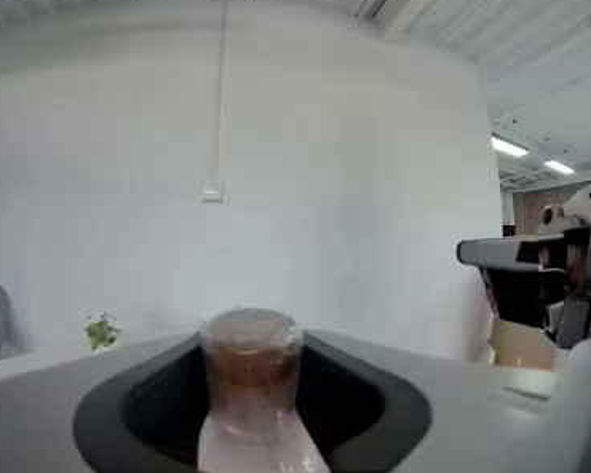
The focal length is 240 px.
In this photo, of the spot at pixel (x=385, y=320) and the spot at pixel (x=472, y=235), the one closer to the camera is the spot at pixel (x=385, y=320).
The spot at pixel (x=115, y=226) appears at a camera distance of 0.88 m.
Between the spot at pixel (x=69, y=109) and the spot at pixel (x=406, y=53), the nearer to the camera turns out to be the spot at pixel (x=69, y=109).
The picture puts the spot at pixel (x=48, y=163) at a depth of 0.77 m.
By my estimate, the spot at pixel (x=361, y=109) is 1.23 m from the camera.
